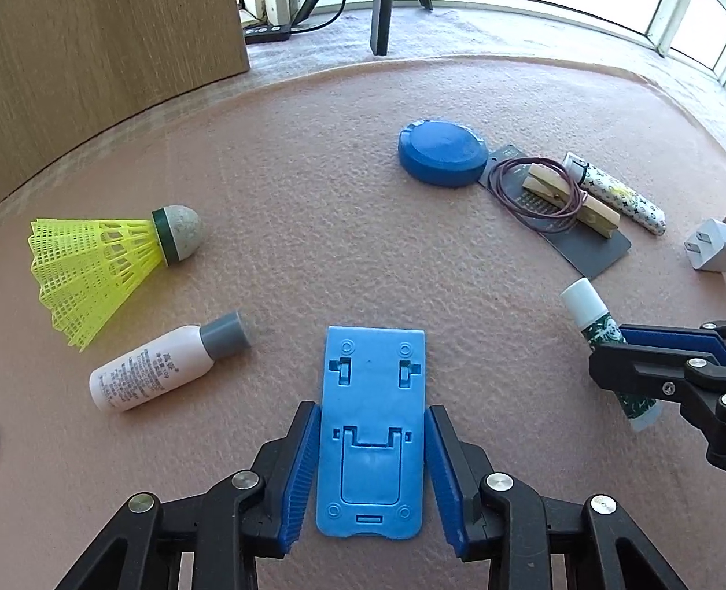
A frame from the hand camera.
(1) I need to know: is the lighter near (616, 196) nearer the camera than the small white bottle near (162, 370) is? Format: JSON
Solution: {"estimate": false}
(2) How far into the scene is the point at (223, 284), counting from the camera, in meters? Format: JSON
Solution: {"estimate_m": 0.152}
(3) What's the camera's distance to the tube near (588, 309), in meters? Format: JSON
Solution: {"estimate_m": 0.126}
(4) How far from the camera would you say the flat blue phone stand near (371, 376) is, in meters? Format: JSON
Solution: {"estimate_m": 0.125}
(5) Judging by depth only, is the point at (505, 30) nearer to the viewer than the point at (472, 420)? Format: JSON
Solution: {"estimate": false}
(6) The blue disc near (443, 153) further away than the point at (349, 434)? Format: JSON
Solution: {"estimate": true}
